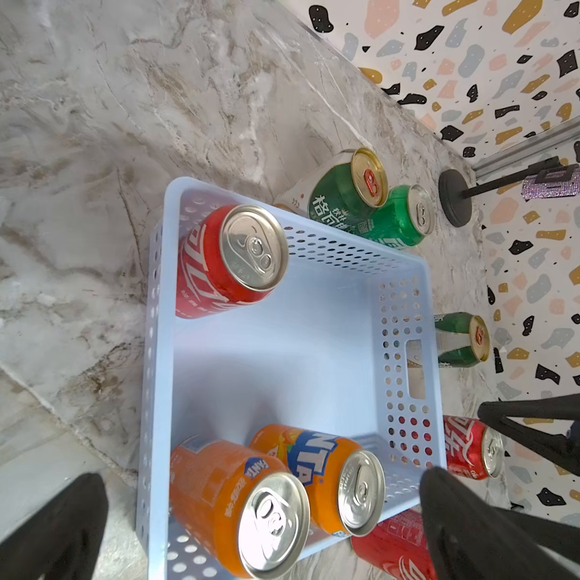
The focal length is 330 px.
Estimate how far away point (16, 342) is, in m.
0.224
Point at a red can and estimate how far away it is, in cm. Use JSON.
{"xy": [234, 250], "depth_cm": 20.2}
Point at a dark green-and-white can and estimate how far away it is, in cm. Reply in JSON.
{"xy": [462, 337], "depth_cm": 38.4}
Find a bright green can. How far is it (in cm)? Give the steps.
Pixel: (398, 226)
Opposite edges: (378, 241), (429, 195)
Size in the image = √((429 − 378)² + (241 − 195)²) = 69 px
Physical size ≈ 7.6 cm
Depth = focal length × physical size / size in the image = 330 × 7.6 / 69 = 36.3 cm
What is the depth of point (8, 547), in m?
0.066
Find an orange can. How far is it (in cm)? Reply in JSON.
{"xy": [240, 504], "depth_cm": 18.5}
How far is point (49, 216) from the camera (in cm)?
24.5
